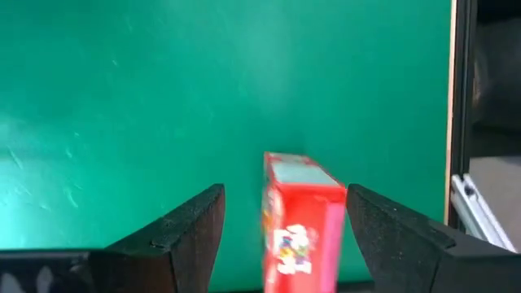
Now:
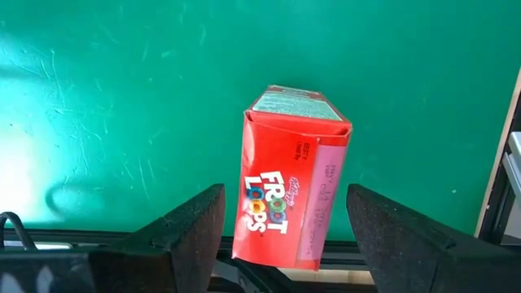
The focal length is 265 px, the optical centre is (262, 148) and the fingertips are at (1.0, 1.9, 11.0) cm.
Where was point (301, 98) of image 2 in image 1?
[300, 165]
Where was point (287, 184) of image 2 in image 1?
[308, 234]
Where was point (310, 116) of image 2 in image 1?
[318, 183]
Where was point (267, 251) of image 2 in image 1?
[296, 289]
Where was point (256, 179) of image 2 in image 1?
[284, 232]
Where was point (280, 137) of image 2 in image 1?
[301, 200]
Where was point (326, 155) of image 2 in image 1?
[333, 211]
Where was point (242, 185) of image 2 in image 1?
[272, 236]
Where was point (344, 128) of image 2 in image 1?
[342, 190]
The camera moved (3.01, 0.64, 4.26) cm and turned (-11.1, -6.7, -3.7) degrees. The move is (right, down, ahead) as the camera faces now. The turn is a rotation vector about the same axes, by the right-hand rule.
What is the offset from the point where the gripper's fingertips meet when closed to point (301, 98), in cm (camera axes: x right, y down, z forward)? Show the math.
In image 1: (300, 165)
Lens distortion: small
Corrected for the turn = (300, 165) rotated by (11.1, 6.7, 3.7) degrees = (333, 117)
Shift in x = 333 - 301 = 32 px
Pixels from centre = 333 - 262 = 71 px
Depth = (focal length * move right - pixels from centre * move ahead) / shift = (265 * 3.01 - 71 * 4.26) / 32 = (797.65 - 302.46) / 32 = 495.19 / 32 = 15.5 cm
Right of the camera = (x - centre x) * depth / focal length = (301 - 262) * 15.5 / 265 = 2.3 cm
Down from the camera = (y - centre y) * depth / focal length = (98 - 148) * 15.5 / 265 = -2.9 cm
From the fingertips = (right, down, depth) - fingertips = (2.3, -2.9, 15.5) - (1.0, 1.9, 11.0) = (1.3, -4.8, 4.5) cm
Between the fingers? no
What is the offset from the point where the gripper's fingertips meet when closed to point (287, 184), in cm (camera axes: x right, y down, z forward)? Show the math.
In image 1: (308, 234)
Lens distortion: small
Corrected for the turn = (308, 234) rotated by (11.1, 6.7, 3.7) degrees = (334, 185)
Shift in x = 334 - 287 = 47 px
Pixels from centre = 334 - 262 = 72 px
Depth = (focal length * move right - pixels from centre * move ahead) / shift = (265 * 3.01 - 72 * 4.26) / 47 = (797.65 - 306.72) / 47 = 490.93 / 47 = 10.4 cm
Right of the camera = (x - centre x) * depth / focal length = (287 - 262) * 10.4 / 265 = 1.0 cm
Down from the camera = (y - centre y) * depth / focal length = (184 - 148) * 10.4 / 265 = 1.4 cm
From the fingertips = (right, down, depth) - fingertips = (1.0, 1.4, 10.4) - (1.0, 1.9, 11.0) = (0.0, -0.5, -0.6) cm
Between the fingers? yes
